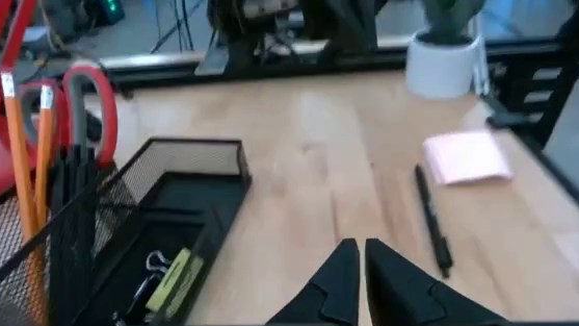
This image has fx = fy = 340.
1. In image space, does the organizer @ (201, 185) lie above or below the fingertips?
Above
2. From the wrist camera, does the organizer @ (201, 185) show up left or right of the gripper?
left
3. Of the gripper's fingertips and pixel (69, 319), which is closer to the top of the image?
The gripper's fingertips
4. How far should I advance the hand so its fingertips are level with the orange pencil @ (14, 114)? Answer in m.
0.122
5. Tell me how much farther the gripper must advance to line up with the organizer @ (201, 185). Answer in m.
0.249
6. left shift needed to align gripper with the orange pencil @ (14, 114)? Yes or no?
Yes
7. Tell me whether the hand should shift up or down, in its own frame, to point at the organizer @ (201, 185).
down
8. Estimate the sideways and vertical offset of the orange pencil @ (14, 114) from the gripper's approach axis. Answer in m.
left: 0.213, up: 0.029
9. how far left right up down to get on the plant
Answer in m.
right: 0.142, up: 0.116
